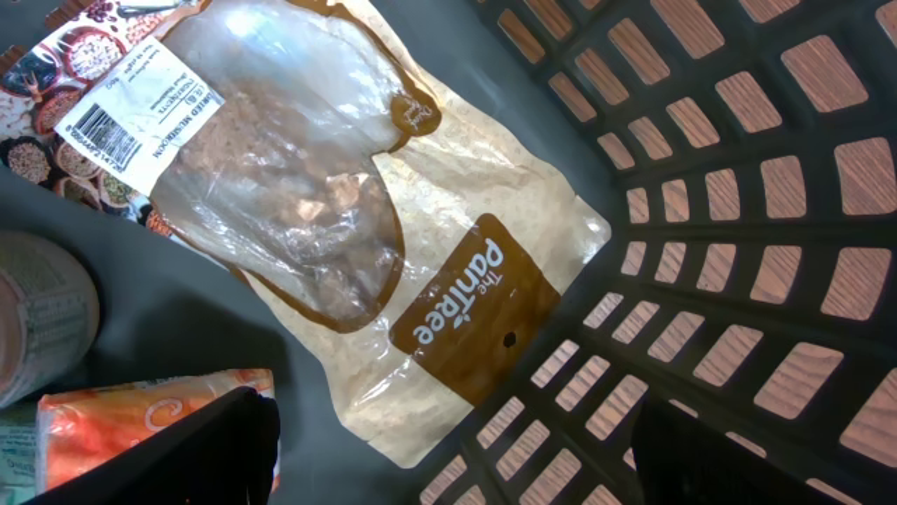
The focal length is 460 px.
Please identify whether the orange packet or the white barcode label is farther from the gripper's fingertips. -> the white barcode label
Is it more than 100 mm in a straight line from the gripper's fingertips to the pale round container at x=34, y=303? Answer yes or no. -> yes
